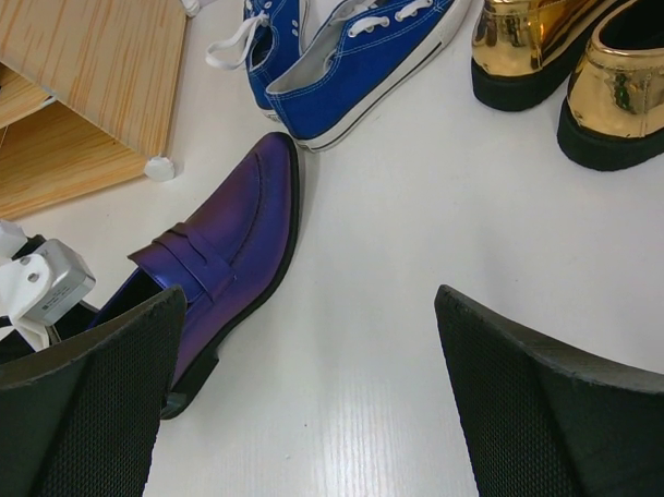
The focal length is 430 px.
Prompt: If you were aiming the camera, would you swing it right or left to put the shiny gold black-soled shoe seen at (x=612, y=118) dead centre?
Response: right

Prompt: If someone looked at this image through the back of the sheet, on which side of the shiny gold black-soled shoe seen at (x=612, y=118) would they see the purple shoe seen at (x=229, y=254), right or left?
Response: right

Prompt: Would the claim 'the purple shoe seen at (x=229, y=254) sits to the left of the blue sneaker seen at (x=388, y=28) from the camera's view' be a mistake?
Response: no

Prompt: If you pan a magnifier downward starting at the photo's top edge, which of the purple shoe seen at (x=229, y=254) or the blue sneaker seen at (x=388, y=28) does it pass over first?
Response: the blue sneaker

